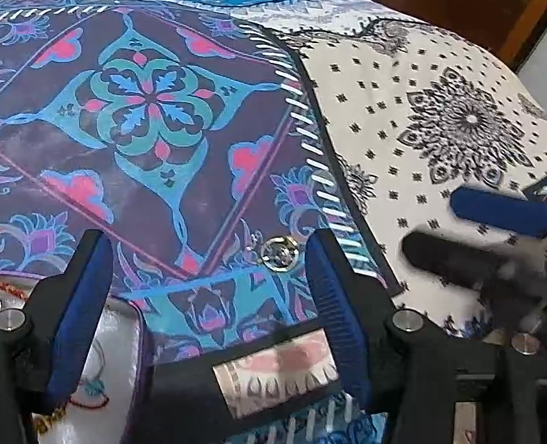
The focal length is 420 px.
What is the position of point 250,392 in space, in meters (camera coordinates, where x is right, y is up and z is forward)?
(-0.008, -0.076, 0.176)

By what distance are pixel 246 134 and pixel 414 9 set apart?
169.3 centimetres

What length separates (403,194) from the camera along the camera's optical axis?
0.258 metres

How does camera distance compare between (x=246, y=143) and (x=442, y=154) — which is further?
(x=442, y=154)

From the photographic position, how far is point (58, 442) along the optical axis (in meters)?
0.120

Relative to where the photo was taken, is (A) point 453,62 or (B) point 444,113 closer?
(B) point 444,113

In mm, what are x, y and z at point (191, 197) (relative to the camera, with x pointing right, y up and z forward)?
(-41, 12, 211)

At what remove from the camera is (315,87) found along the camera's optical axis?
0.865ft

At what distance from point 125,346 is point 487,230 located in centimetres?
20.4

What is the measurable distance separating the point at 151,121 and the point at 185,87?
0.032 metres

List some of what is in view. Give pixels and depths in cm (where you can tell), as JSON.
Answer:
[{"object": "small shiny ring", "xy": [278, 255]}, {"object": "patchwork bedspread", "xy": [141, 117], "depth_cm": 20.8}, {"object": "white bowl", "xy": [100, 383], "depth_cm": 13.6}]

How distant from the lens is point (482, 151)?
0.827ft

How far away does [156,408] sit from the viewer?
0.160m

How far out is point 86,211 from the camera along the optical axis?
0.189 meters

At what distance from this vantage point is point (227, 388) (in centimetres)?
17.5

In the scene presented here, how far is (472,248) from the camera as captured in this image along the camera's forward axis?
145 mm

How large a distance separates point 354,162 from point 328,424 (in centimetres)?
15.7

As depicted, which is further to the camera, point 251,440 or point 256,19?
point 256,19
